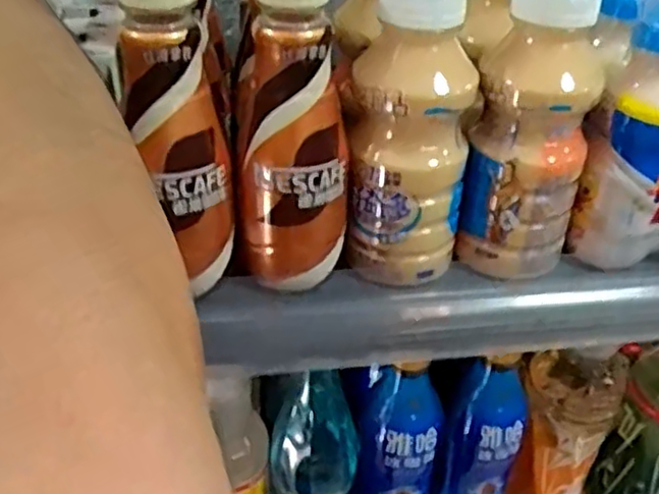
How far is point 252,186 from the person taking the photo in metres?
0.347

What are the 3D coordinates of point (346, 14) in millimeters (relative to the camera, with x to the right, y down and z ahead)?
(10, -132, 403)

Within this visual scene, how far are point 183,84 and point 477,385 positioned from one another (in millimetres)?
307

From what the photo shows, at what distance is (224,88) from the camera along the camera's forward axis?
0.381 meters

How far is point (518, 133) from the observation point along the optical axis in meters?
0.351

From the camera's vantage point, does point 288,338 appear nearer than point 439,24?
No

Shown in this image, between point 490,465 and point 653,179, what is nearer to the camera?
point 653,179

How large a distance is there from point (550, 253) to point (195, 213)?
194mm

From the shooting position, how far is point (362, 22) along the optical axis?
0.401 meters

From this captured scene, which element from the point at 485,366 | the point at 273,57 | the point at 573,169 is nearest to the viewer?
the point at 273,57

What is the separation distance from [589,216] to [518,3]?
0.409ft

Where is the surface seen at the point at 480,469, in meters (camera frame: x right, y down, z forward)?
(0.112, 0.164, 0.523)

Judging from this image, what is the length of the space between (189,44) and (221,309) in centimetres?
13.3

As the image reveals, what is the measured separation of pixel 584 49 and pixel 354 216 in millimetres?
138

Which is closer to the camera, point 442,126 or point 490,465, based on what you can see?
point 442,126

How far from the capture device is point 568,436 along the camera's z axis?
1.701 feet

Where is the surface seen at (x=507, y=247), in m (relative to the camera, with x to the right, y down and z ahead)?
(0.096, 0.000, 0.382)

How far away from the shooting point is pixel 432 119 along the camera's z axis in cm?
33.3

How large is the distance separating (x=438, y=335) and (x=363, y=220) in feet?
0.247

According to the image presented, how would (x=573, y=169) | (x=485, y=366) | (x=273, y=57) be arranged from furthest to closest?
(x=485, y=366) > (x=573, y=169) > (x=273, y=57)

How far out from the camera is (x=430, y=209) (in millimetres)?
365

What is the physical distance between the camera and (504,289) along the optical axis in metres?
0.385

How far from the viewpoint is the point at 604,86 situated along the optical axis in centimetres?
35.7
